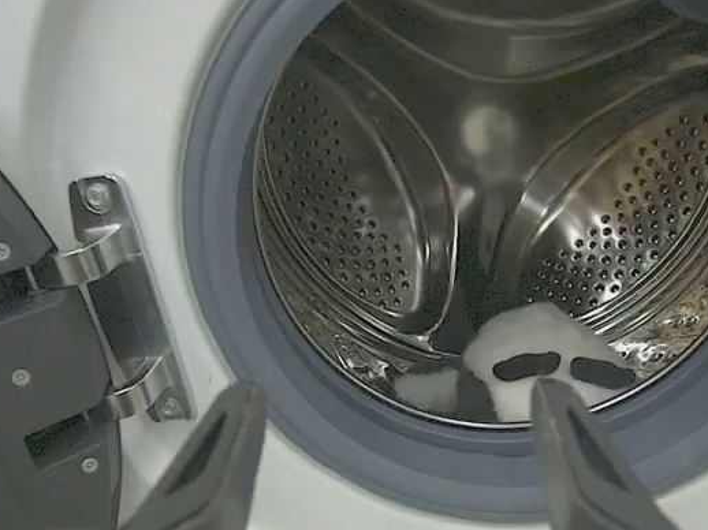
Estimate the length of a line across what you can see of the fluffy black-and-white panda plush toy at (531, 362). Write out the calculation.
Actual size ≈ 16.4 cm
Edges: (396, 395), (607, 344)
Apparent size = √((607 − 396)² + (395 − 344)²) = 217 px
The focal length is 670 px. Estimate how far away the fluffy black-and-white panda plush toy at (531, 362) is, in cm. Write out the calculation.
Distance from the camera = focal length × actual size / apparent size = 670 × 16.4 / 217 = 50.6 cm
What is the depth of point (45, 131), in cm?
31.2
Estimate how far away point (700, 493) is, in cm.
39.0
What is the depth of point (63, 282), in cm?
31.7
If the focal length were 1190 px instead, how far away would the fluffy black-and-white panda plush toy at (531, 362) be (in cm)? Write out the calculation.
Distance from the camera = focal length × actual size / apparent size = 1190 × 16.4 / 217 = 89.9 cm
